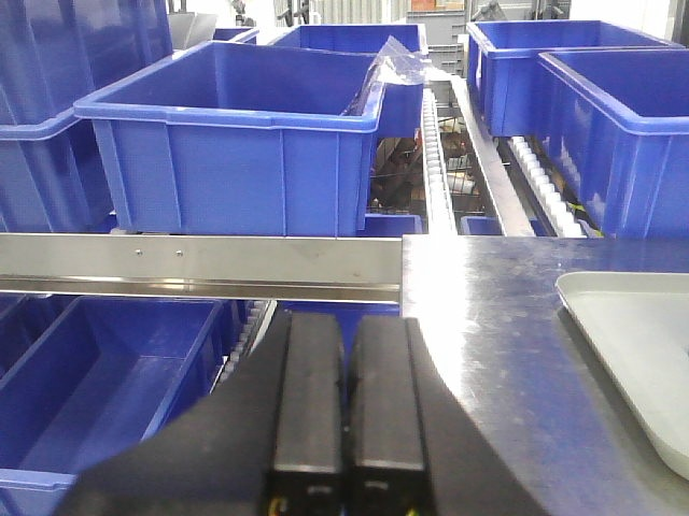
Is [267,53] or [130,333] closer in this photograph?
[267,53]

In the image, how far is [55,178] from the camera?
25.82 inches

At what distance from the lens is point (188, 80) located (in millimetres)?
883

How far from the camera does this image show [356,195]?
62.9 cm

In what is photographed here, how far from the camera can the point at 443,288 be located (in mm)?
492

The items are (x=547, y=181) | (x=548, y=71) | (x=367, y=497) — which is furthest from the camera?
(x=548, y=71)

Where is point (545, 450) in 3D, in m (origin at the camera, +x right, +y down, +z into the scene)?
(0.121, 0.122, 0.305)

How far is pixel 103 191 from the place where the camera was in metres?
0.743

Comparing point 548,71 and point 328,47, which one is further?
point 328,47

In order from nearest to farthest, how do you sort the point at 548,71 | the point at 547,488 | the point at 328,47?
the point at 547,488 → the point at 548,71 → the point at 328,47

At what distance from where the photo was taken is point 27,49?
609 mm

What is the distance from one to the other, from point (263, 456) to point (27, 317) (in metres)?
1.289

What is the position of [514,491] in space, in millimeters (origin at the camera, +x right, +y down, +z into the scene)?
(23, 33, 69)

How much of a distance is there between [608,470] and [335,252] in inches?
16.06

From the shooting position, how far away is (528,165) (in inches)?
36.11

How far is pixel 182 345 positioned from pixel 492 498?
121.9cm

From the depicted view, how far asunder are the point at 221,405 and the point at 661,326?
1.418 ft

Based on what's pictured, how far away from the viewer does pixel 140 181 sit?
2.088 feet

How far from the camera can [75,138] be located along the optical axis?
67.7cm

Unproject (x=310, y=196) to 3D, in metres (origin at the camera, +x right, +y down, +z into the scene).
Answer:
(-0.025, -0.047, 0.630)

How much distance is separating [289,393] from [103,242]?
652 millimetres

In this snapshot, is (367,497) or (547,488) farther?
(547,488)

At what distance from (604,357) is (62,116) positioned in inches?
24.64
